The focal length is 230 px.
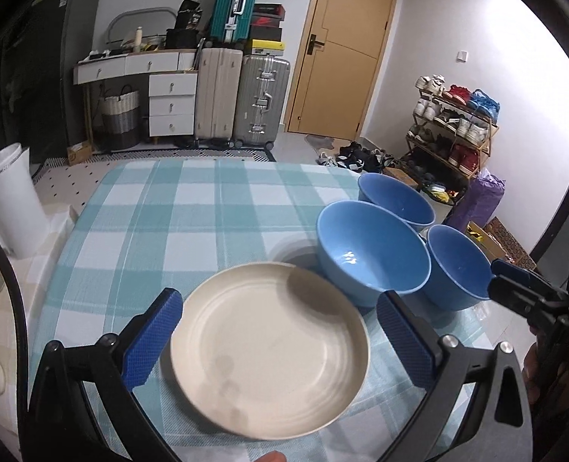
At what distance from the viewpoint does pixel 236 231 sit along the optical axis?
0.363 m

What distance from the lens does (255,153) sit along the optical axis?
5.394 feet

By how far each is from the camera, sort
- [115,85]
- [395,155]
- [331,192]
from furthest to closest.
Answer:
1. [395,155]
2. [115,85]
3. [331,192]

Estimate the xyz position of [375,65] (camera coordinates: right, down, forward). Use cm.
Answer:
(99.1, -176.1, 189.8)

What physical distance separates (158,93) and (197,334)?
163.8 centimetres

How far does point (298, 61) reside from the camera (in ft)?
5.714

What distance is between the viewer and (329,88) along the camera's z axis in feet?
6.596

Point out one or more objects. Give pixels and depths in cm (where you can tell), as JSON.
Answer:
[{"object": "white jug", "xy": [8, 201]}, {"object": "shoe rack", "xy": [451, 136]}, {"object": "checked tablecloth", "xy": [171, 220], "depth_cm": 34.8}]

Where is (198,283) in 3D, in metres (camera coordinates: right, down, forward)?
(-0.107, 0.067, 0.276)

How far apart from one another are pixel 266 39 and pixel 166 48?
2.404 feet

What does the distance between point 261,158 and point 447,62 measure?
1838 millimetres

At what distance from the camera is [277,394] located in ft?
0.619

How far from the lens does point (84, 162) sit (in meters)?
1.160

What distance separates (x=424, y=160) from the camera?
161.6 cm

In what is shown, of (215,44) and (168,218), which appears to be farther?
(215,44)

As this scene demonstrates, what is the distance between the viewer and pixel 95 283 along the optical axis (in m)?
0.226

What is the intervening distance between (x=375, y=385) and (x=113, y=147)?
6.432ft

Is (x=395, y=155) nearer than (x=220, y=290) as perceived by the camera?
No
